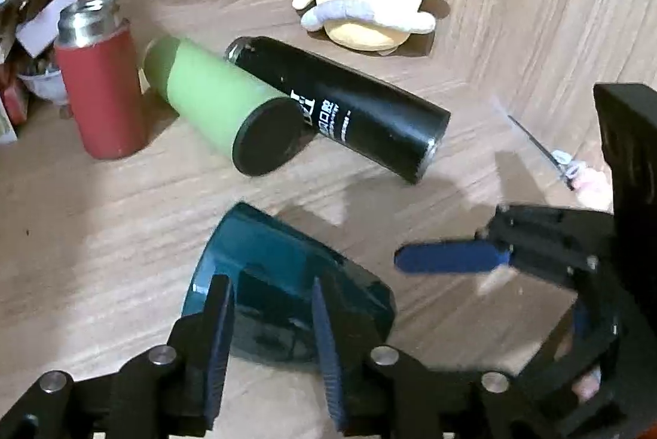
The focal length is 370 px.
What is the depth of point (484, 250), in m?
0.161
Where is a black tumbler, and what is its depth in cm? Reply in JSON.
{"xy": [369, 115], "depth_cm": 26.9}
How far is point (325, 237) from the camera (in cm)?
24.9
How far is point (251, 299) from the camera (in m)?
0.143
